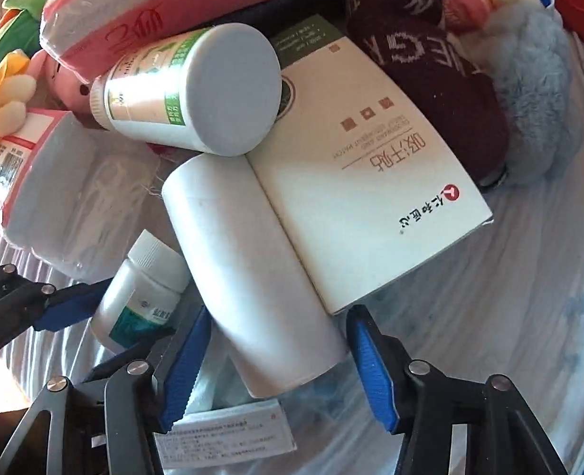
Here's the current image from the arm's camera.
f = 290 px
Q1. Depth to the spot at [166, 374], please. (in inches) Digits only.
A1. 2.6

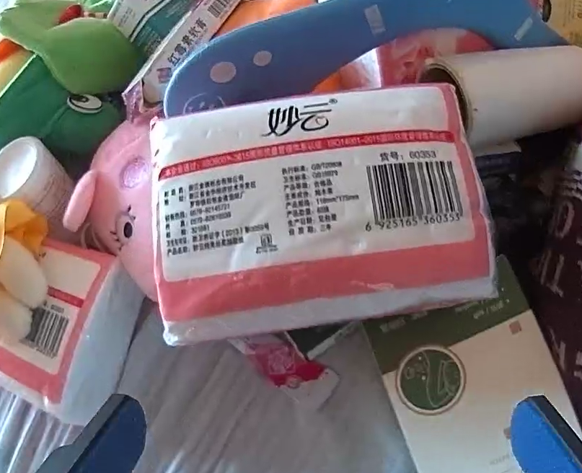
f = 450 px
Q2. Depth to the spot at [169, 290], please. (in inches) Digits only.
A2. 5.4

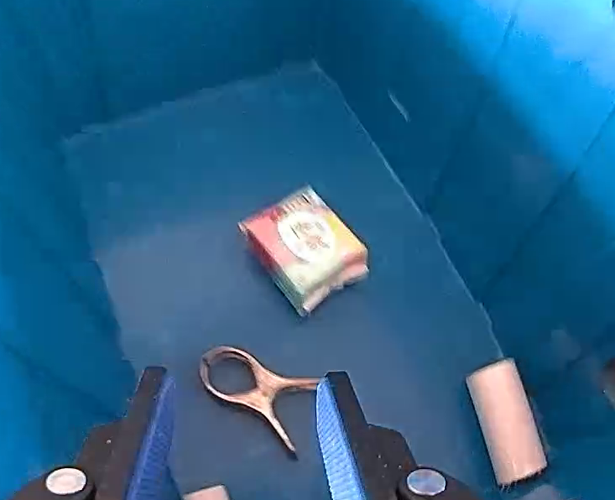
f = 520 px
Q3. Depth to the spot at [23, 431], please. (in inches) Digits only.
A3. 6.2

